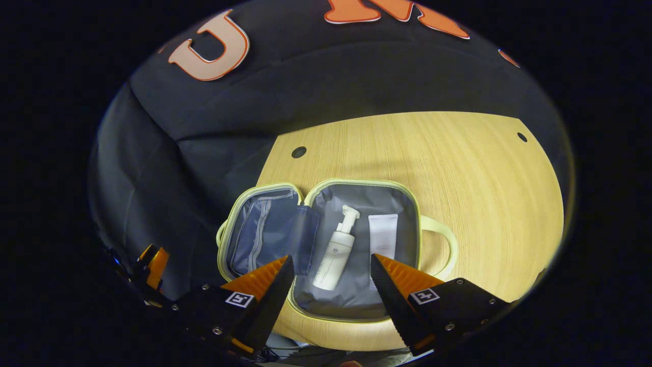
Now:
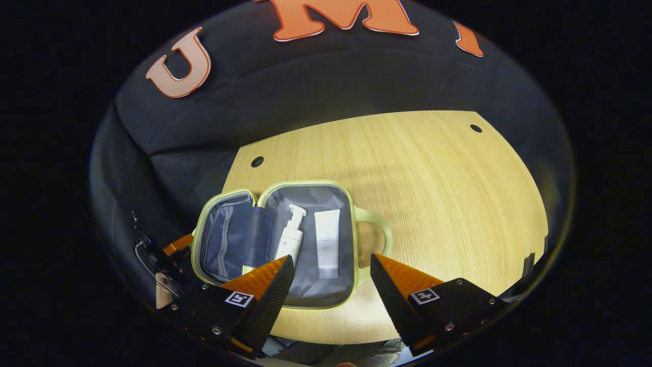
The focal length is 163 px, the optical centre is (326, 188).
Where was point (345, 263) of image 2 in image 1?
hidden
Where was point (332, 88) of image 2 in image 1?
[388, 79]
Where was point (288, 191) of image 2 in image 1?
[339, 189]
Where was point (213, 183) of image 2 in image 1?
[246, 172]
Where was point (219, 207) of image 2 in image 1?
[254, 200]
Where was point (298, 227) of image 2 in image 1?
[350, 231]
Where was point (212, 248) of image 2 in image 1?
[242, 246]
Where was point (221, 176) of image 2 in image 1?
[256, 166]
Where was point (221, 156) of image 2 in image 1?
[256, 144]
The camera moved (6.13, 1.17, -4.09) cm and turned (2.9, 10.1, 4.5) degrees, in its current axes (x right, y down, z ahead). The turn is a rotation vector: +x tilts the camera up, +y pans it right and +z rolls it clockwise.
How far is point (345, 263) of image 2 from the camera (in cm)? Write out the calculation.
Same point in image 1: hidden, so can't triangulate
Depth by eye ≈ 28.0 cm
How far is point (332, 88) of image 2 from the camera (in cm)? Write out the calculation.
Same point in image 1: (388, 79)
Lens distortion: too large to triangulate
Depth by eye ≈ 40.1 cm
